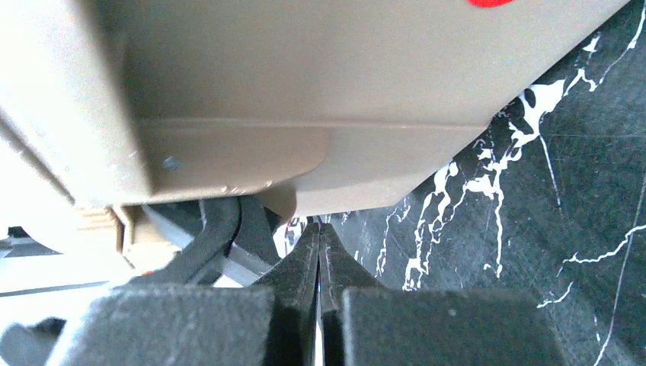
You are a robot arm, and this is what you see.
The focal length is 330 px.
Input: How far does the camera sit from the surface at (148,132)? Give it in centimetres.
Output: The surface at (148,132) sits about 10.4 cm away.
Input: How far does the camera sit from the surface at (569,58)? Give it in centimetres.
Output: The surface at (569,58) sits about 13.1 cm away.
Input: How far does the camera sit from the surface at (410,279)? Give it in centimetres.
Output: The surface at (410,279) sits about 24.3 cm away.
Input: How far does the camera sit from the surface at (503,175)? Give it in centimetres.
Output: The surface at (503,175) sits about 16.4 cm away.
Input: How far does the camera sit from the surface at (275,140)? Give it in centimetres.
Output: The surface at (275,140) sits about 12.2 cm away.
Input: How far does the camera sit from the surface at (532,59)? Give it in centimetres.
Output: The surface at (532,59) sits about 12.7 cm away.
